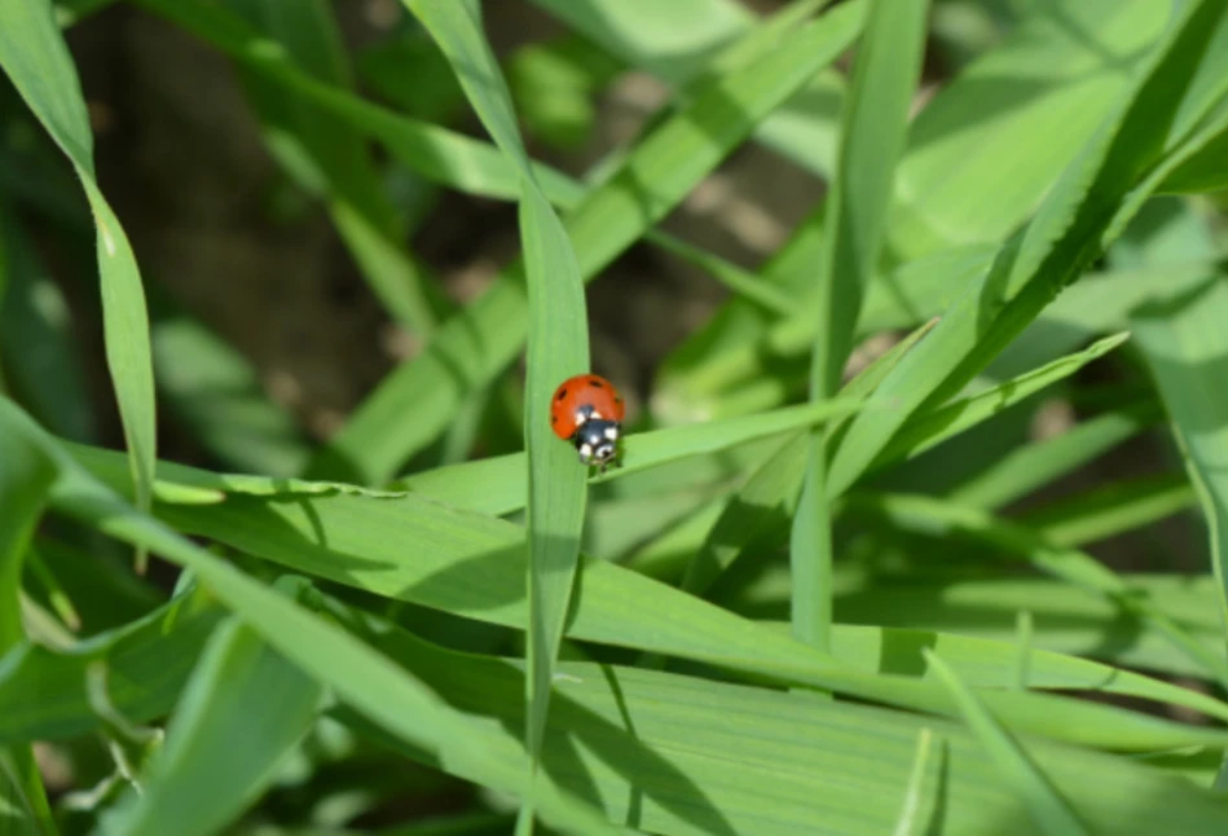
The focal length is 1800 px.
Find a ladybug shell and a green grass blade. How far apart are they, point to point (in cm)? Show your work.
Ladybug shell: at (581, 400), depth ≈ 13.0 cm
Green grass blade: at (635, 457), depth ≈ 12.2 cm
Gap across the image ≈ 0.5 cm
Depth gap = 13.0 − 12.2 = 0.8 cm
Total distance = √(gap across the image² + depth gap²) = √(0.5² + 0.8²) = 0.9 cm
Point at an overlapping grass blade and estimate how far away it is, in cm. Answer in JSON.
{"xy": [775, 483], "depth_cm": 13.3}
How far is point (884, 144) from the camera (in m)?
0.136
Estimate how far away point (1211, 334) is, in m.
0.151
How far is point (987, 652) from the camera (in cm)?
12.6
